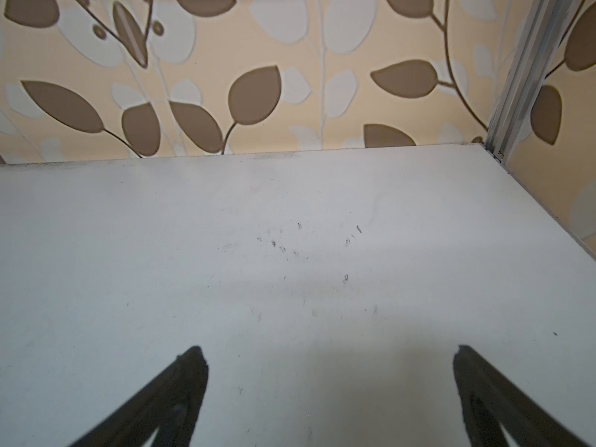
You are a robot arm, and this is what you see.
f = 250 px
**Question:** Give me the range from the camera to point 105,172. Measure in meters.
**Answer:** About 0.473 meters

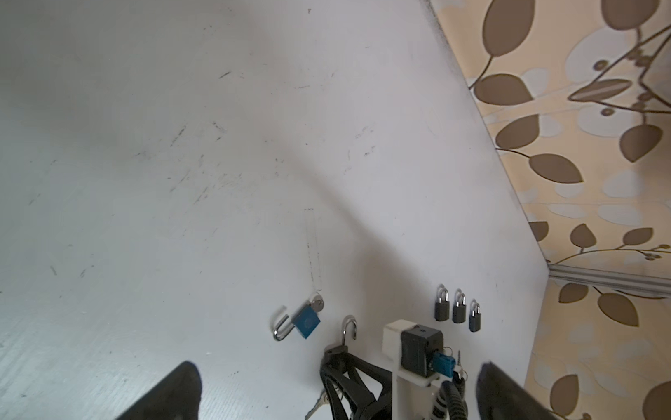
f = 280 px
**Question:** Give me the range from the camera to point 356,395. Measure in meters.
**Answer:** About 0.260 meters

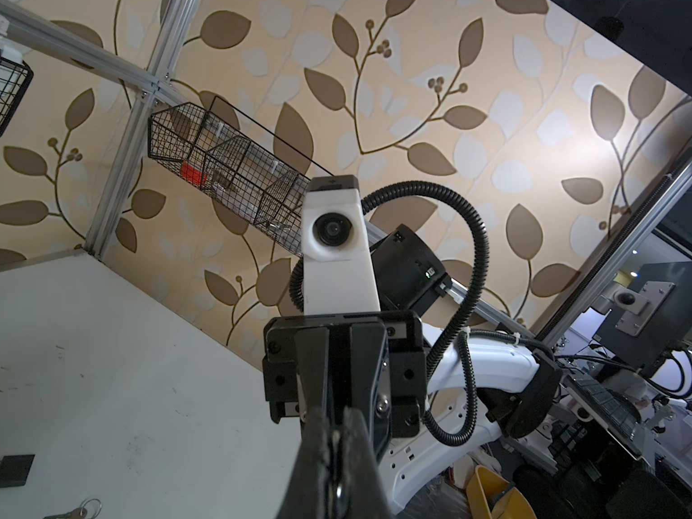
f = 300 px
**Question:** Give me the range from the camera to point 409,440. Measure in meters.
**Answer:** About 0.453 meters

